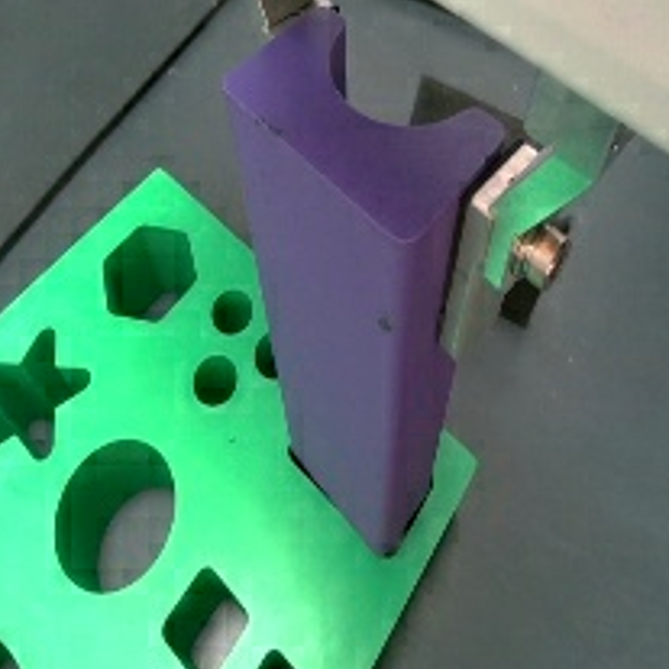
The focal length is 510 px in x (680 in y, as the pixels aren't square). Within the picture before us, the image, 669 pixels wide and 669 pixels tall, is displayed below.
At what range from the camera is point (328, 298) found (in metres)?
0.138

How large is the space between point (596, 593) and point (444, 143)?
0.750ft

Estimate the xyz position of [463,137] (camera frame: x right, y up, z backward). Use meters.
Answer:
(0.030, 0.034, -0.116)

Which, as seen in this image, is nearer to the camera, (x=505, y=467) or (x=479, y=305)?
(x=479, y=305)

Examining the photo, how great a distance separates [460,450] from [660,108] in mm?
199

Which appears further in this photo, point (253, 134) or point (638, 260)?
point (638, 260)

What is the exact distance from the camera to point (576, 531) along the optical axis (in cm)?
27.4

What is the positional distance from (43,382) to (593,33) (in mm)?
284

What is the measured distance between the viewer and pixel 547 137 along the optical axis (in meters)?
0.095

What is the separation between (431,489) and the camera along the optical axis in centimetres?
24.0

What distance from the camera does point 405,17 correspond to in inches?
18.36

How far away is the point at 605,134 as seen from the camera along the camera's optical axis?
88 mm

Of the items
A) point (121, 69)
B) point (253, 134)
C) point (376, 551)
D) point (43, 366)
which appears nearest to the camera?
point (253, 134)

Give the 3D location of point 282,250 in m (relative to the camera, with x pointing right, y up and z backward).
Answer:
(-0.015, 0.018, -0.144)

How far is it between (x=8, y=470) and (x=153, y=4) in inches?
12.19

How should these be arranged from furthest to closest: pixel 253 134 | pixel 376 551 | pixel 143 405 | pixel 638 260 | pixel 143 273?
pixel 638 260
pixel 143 273
pixel 143 405
pixel 376 551
pixel 253 134

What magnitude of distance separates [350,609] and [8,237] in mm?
295

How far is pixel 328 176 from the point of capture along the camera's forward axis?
0.112 m

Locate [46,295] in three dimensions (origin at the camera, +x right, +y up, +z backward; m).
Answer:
(-0.154, 0.016, -0.273)

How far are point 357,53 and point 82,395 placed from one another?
319mm

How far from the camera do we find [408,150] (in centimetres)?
11.5

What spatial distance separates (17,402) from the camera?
27.6cm

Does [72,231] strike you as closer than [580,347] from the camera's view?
No
